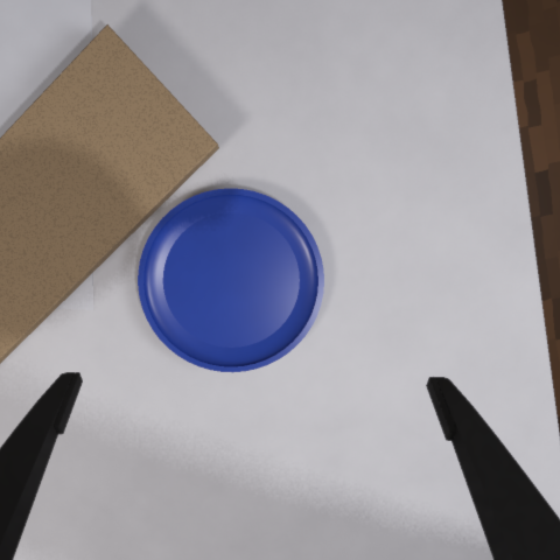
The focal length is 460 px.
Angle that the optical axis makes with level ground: 79°
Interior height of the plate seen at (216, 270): 8 millimeters
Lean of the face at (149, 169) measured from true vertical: 90°
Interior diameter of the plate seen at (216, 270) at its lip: 125 millimeters
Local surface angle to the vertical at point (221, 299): 90°
